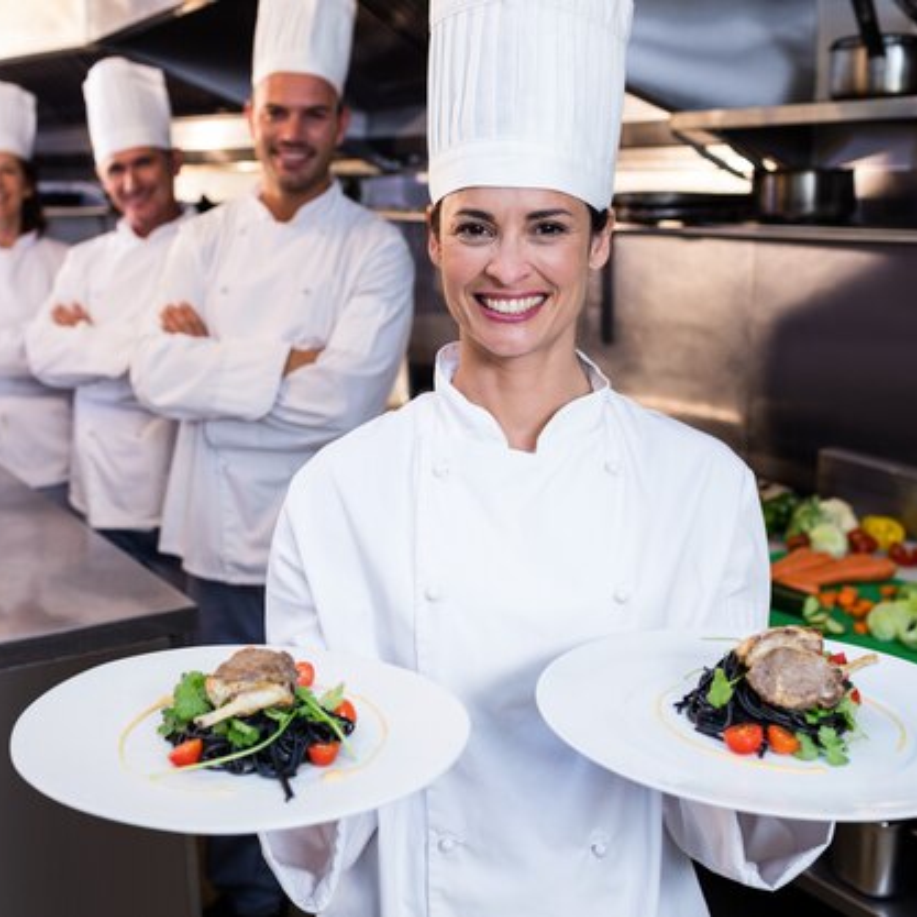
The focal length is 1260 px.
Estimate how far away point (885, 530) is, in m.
2.74
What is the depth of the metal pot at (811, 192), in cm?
260.4
